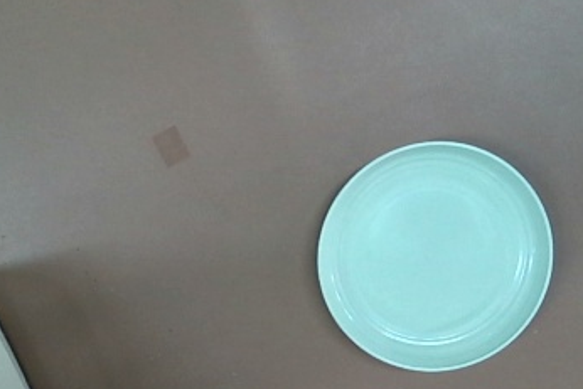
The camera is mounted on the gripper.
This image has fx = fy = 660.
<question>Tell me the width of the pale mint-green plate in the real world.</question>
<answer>0.198 m.</answer>
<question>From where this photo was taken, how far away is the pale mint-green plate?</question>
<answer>0.568 m.</answer>
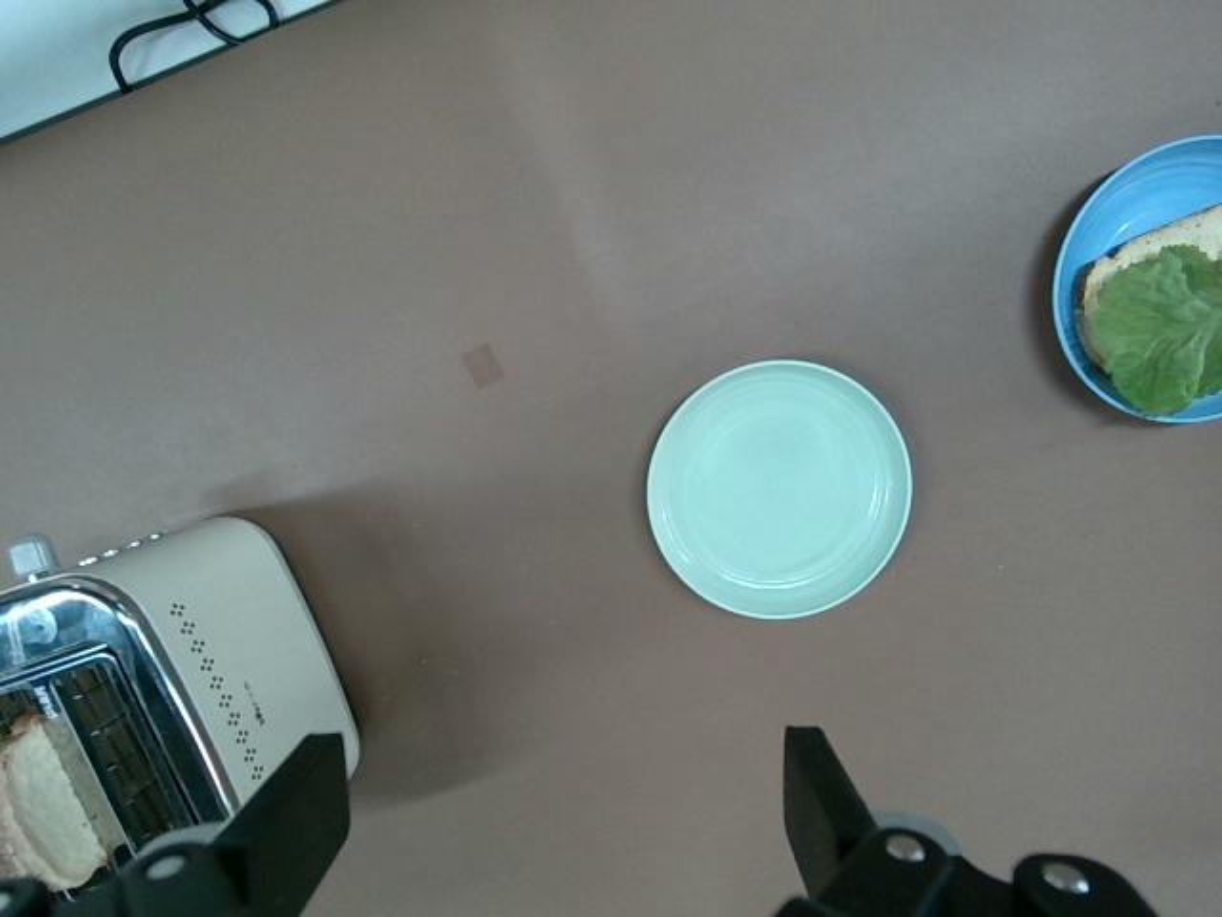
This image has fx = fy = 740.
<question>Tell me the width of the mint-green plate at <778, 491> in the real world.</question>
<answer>0.200 m.</answer>
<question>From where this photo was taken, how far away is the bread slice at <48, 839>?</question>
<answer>0.420 m.</answer>
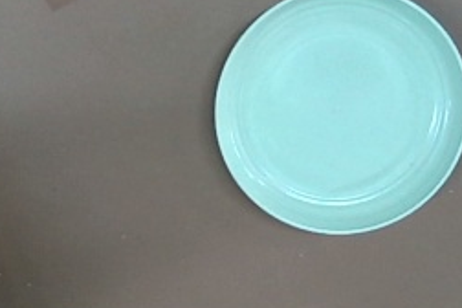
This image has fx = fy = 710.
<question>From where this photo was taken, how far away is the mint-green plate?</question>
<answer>0.571 m.</answer>
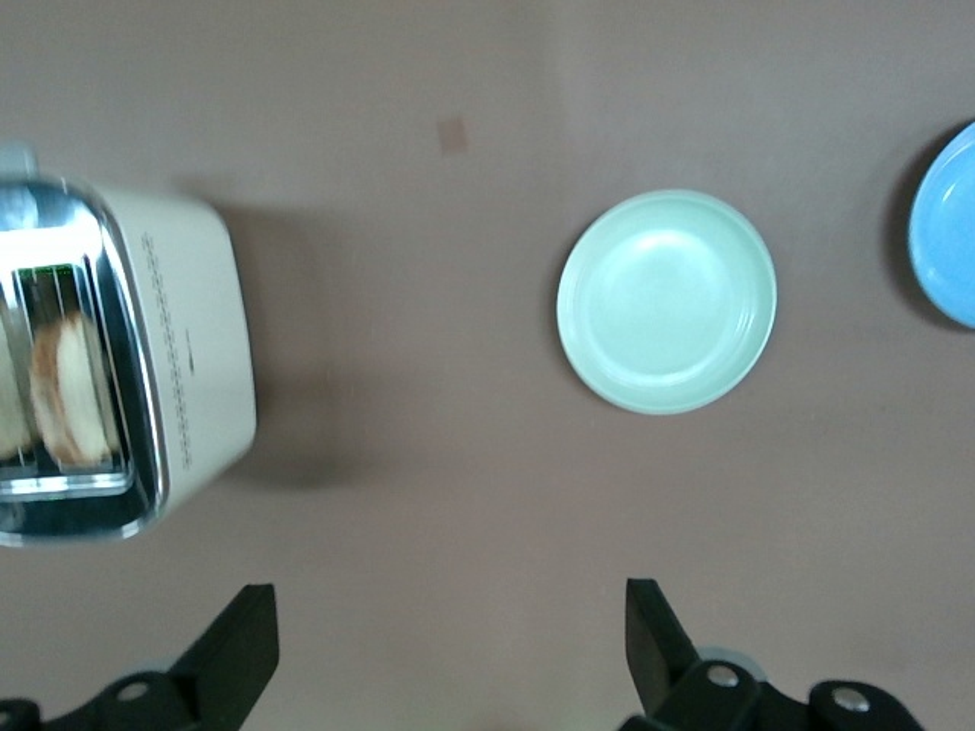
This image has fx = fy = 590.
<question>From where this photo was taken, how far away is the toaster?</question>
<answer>0.391 m.</answer>
